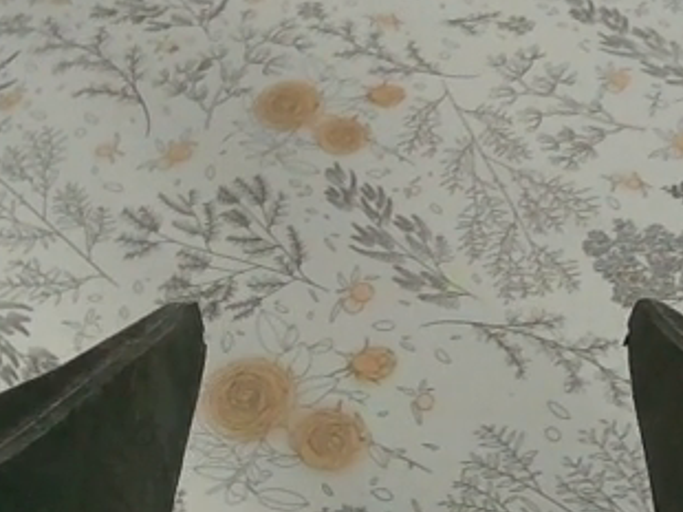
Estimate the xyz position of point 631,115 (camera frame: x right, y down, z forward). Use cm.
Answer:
(16.0, -7.7, 46.1)

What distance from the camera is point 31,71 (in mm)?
531

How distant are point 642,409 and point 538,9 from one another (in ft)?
1.411

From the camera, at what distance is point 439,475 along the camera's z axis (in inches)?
13.84

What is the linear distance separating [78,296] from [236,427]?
10.9 centimetres

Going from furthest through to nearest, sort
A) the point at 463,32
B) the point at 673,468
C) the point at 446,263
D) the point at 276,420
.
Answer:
the point at 463,32 > the point at 446,263 > the point at 276,420 > the point at 673,468

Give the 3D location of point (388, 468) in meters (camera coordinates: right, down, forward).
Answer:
(0.020, 0.086, 0.356)

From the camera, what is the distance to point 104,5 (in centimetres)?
56.6

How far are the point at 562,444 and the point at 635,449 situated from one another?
30mm

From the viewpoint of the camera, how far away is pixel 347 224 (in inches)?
17.14

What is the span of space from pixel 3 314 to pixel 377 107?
219 mm

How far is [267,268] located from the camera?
42.4 cm

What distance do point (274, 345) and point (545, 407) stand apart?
0.404ft

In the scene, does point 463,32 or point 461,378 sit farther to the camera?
point 463,32

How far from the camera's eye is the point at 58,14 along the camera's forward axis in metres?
0.565

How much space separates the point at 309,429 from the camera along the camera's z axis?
37.1cm

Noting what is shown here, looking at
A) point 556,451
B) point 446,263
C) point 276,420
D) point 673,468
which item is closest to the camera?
point 673,468

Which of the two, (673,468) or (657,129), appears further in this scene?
(657,129)

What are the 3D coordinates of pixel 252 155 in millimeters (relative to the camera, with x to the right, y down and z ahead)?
(-47, -54, 471)

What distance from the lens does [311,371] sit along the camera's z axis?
1.269 ft

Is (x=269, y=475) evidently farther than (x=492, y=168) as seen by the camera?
No

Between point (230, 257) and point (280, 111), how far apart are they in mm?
103

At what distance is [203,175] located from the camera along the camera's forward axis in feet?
1.526
